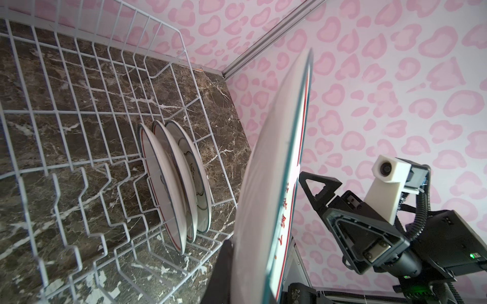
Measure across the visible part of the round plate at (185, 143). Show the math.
True span ~ 15.7 cm
Edges: (177, 122), (209, 226)
Span in the image = sqrt((209 - 177)**2 + (226 - 122)**2) = 109 px
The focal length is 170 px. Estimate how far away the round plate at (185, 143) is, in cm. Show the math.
Depth = focal length * true span / span in the image = 170 * 15.7 / 109 = 24.5 cm
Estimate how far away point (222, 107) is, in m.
0.662
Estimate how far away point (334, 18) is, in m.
0.570
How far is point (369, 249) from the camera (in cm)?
20.5
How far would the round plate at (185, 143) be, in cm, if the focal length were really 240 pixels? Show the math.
Depth = focal length * true span / span in the image = 240 * 15.7 / 109 = 34.6 cm
